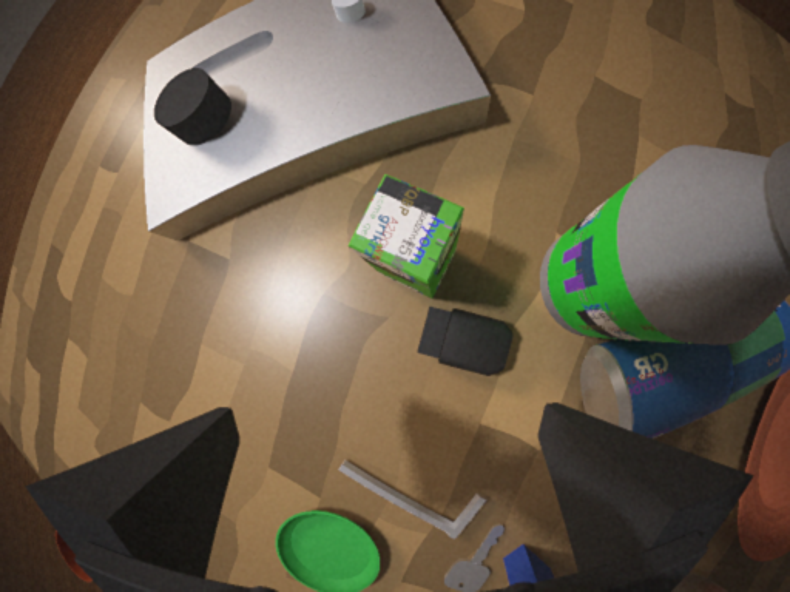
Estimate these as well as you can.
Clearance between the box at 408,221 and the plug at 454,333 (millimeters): 4
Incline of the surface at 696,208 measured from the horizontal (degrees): 61
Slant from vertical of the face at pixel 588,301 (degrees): 0
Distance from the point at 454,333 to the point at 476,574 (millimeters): 148
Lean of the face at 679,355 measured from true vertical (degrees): 56
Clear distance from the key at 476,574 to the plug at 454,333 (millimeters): 90
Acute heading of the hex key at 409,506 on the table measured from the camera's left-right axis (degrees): 32
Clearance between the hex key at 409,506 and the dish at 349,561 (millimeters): 21
